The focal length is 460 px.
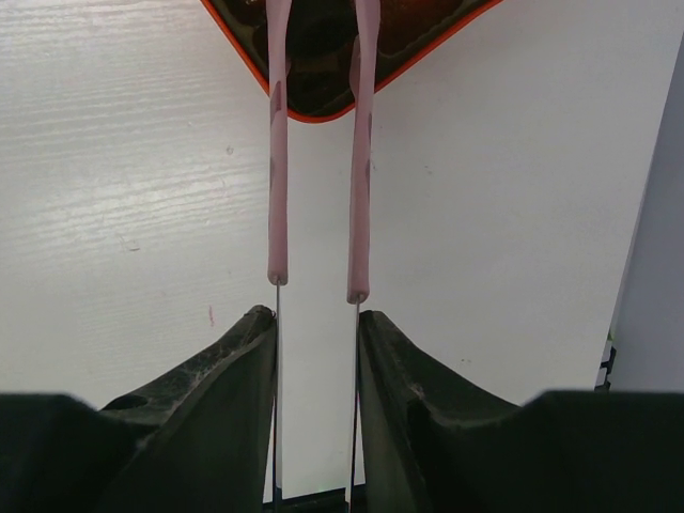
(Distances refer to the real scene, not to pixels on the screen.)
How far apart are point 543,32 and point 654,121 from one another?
0.102m

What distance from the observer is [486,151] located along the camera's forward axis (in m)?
0.285

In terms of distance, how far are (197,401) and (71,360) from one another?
0.293 metres

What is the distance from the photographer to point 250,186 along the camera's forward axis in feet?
0.880

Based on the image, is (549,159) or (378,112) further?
(549,159)

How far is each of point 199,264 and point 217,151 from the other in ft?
0.244

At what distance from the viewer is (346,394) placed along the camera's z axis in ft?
1.198

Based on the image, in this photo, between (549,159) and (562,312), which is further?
(562,312)

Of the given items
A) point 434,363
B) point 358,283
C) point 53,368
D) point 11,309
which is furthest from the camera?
point 53,368

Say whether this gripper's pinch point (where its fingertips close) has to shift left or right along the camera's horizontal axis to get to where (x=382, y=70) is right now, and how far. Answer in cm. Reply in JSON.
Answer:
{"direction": "right", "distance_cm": 2.5}

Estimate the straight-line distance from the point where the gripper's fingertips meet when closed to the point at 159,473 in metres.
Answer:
0.104

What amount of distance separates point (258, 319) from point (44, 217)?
20.4 cm

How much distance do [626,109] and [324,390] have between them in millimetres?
280

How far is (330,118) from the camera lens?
198 mm

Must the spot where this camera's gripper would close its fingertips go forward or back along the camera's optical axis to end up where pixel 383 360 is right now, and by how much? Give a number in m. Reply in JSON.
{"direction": "back", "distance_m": 0.056}

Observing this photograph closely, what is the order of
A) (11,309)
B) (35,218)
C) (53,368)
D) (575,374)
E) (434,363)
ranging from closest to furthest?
(434,363) < (35,218) < (11,309) < (53,368) < (575,374)

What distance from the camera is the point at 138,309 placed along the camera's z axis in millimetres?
295

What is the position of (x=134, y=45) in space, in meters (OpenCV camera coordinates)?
(-0.103, -0.105, 0.223)

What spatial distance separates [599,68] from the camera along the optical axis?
0.893ft

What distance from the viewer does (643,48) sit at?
0.271 metres

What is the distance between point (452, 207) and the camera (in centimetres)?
29.9

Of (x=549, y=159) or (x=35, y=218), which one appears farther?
(x=549, y=159)

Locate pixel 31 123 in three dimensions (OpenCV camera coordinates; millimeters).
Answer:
(-161, -69, 231)

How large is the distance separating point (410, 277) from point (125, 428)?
29.0 centimetres

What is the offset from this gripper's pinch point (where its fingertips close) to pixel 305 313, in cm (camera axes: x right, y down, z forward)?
(-1.7, 2.2, 17.0)

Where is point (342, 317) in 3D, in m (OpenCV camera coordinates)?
(0.000, 0.043, 0.327)

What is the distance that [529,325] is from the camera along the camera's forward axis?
1.189ft
